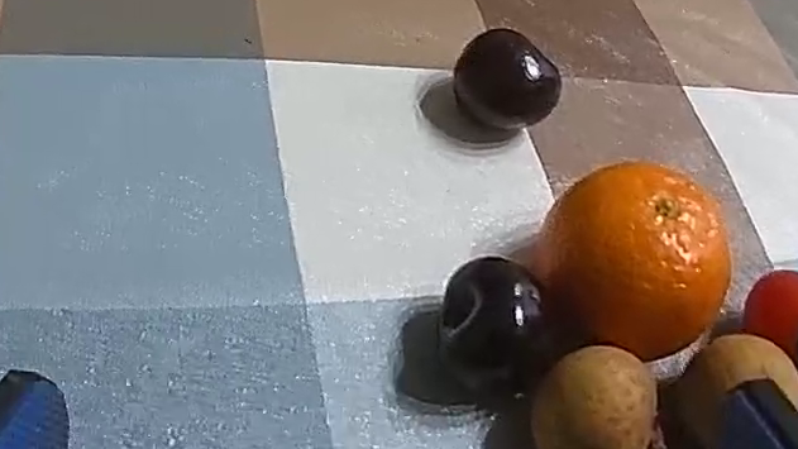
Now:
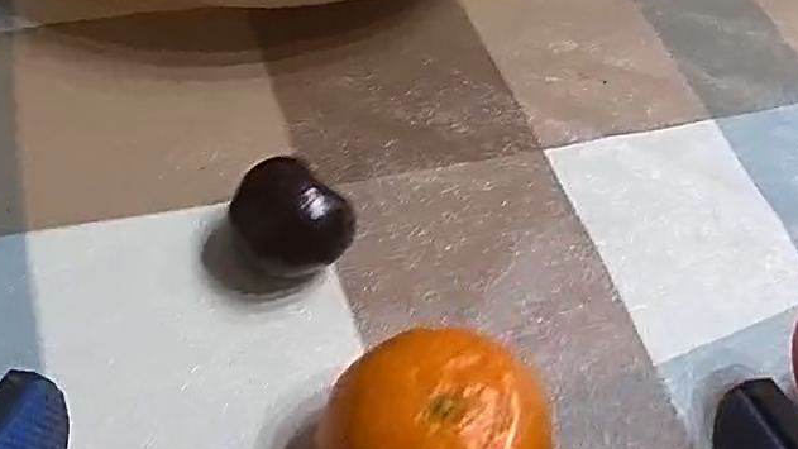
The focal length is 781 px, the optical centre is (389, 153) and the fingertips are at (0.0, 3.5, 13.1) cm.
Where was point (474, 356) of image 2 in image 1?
[681, 180]
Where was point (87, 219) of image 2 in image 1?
[319, 58]
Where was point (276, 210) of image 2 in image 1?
[500, 68]
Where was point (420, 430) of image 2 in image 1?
[647, 221]
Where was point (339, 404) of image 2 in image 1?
[565, 212]
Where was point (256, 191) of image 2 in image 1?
[481, 52]
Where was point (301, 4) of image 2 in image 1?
out of view
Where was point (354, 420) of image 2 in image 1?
[587, 217]
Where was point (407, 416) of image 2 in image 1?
[636, 211]
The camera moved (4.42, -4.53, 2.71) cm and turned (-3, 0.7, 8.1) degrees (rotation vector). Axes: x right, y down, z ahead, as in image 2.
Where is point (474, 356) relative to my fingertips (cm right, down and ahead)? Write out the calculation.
Match in image 1: (681, 180)
Lens distortion: small
Without the rotation = (681, 180) rotated by (3, -0.7, -8.1) degrees = (668, 99)
Disparity in y = 99 - 356 = -257 px
Pixels from centre = 99 - 153 = -54 px
Depth = (focal length · move down - pixels from centre · move ahead) / disparity = (781 · (-4.53) - (-54) · 2.71) / (-257) = (-3537.93 - (-146.34)) / (-257) = -3391.59 / (-257) = 13.2 cm
Right of the camera = (x - centre x) · depth / focal length = (474 - 389) · 13.2 / 781 = 1.4 cm
Down from the camera = (y - centre y) · depth / focal length = (356 - 153) · 13.2 / 781 = 3.4 cm
Offset = (right, down, depth) - fingertips = (1.4, 3.4, 13.2) - (0.0, 3.5, 13.1) = (1.4, -0.1, 0.1) cm
Between the fingers? yes
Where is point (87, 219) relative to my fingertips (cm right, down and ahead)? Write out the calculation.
Match in image 1: (319, 58)
Lens distortion: too large to triangulate
Depth ≈ 16.5 cm
Right of the camera ≈ -6.8 cm
Down from the camera ≈ 1.5 cm
Offset = (right, down, depth) - fingertips = (-6.8, 1.5, 16.5) - (0.0, 3.5, 13.1) = (-6.8, -2.0, 3.4) cm
Between the fingers? no
